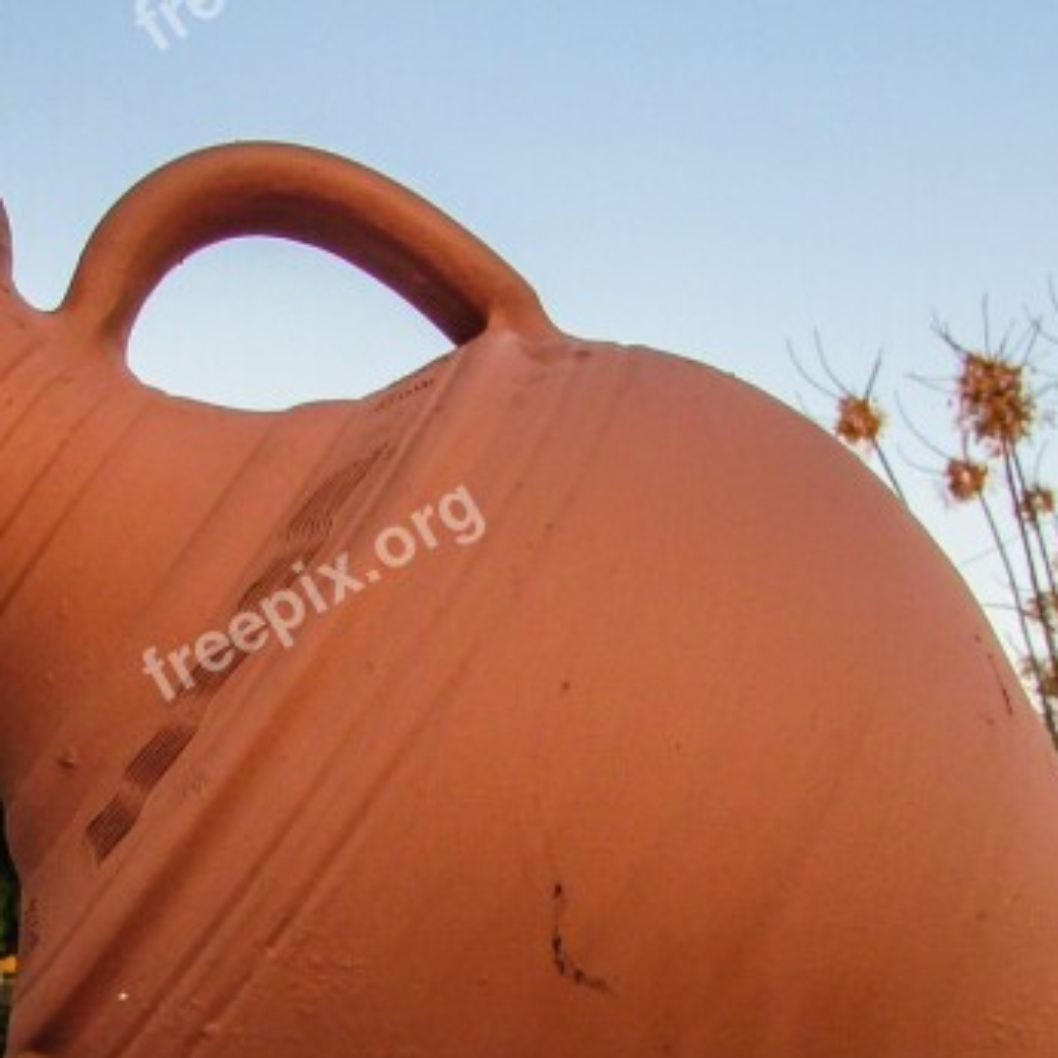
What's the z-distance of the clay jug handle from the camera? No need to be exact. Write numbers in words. Sixty-six centimetres
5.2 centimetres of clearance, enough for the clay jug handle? Yes
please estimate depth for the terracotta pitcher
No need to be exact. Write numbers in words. Fifty-two centimetres
